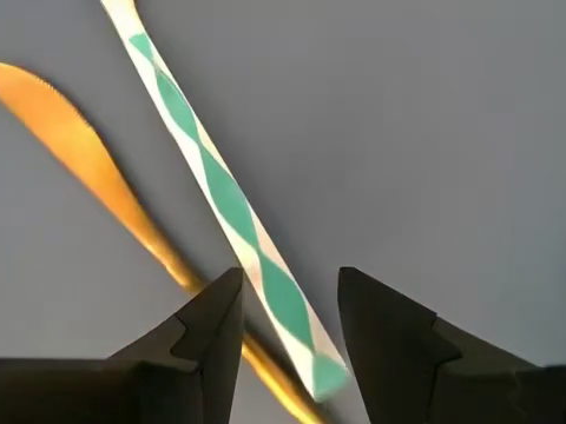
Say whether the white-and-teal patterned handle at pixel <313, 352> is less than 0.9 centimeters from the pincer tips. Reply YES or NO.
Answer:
NO
